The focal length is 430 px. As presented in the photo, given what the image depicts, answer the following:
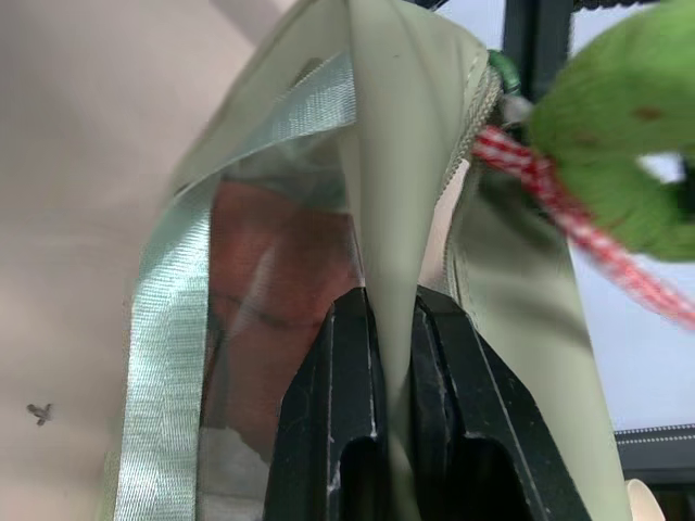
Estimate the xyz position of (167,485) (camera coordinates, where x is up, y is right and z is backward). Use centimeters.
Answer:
(-5.1, -3.9, -9.5)

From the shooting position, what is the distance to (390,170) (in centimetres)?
6.9

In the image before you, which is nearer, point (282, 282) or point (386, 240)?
point (386, 240)

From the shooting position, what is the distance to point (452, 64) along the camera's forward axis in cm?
8.8

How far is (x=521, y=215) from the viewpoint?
12.1 centimetres

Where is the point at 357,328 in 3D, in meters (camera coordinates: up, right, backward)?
(-0.011, 0.003, -0.070)

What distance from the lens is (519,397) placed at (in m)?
0.061

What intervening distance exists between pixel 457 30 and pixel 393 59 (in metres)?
0.033

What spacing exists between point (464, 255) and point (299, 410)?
0.077 m

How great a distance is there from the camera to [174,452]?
9.7 centimetres

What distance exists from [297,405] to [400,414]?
0.61 inches

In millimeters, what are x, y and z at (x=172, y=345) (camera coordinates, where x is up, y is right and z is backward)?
(-21, -41, -103)

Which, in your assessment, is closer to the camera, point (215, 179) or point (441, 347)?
point (441, 347)

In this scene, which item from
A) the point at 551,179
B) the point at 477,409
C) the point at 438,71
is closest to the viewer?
the point at 477,409

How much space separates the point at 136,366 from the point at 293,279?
46 mm

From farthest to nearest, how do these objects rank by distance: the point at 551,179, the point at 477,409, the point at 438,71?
the point at 551,179 > the point at 438,71 > the point at 477,409

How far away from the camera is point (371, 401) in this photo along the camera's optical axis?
0.060 meters

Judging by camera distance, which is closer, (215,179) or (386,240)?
(386,240)

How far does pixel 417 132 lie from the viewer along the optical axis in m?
0.070

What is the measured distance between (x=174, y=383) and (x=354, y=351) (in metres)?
0.057

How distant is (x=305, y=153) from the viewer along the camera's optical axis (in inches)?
4.25

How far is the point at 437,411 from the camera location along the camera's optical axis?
0.060 meters
